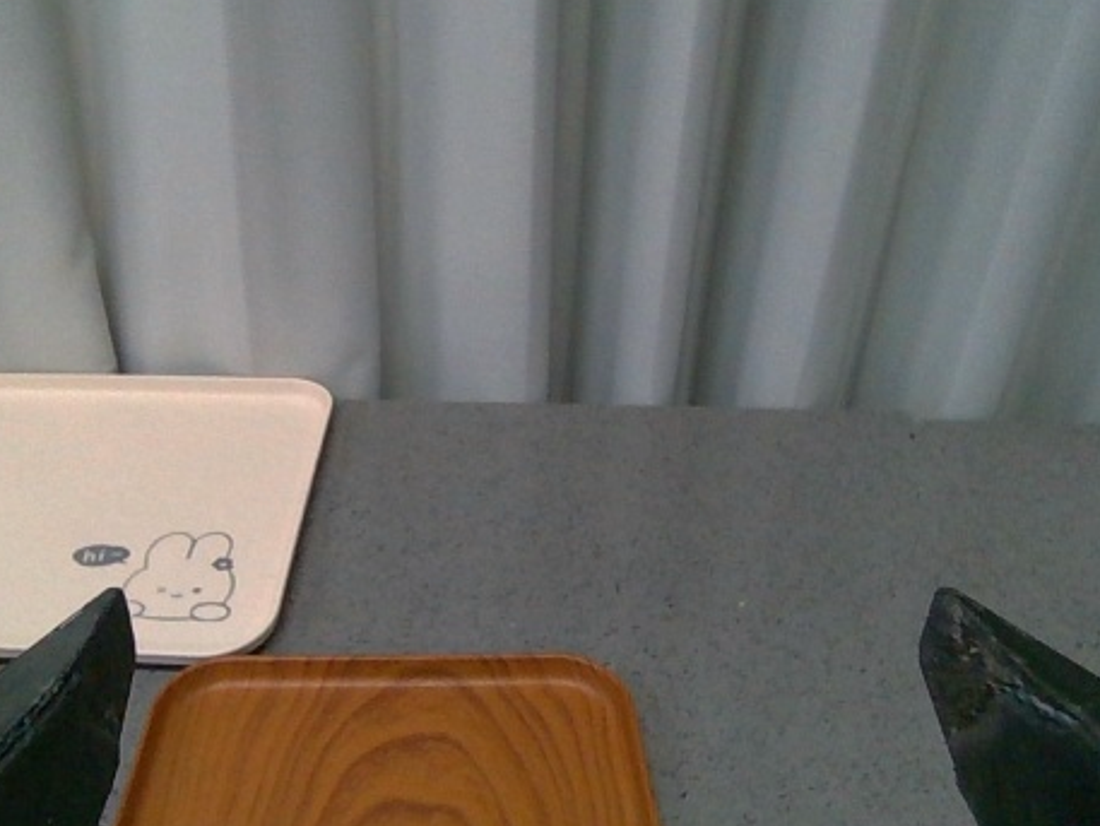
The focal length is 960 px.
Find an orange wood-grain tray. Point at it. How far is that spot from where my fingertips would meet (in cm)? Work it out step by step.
Where the fingertips would meet: at (504, 612), depth ≈ 10.0 cm
Orange wood-grain tray: at (323, 807), depth ≈ 39.7 cm
Forward = object depth − fingertip depth = 39.7 − 10.0 = 29.7 cm
Right of the fingertips ≈ -5.2 cm
Down from the fingertips ≈ 14.8 cm
Straight-line distance = √(forward² + right² + down²) = √(29.7² + (-5.2)² + 14.8²) = 33.6 cm
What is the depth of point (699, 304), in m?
0.665
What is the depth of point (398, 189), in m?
0.623
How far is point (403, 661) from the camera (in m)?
0.456
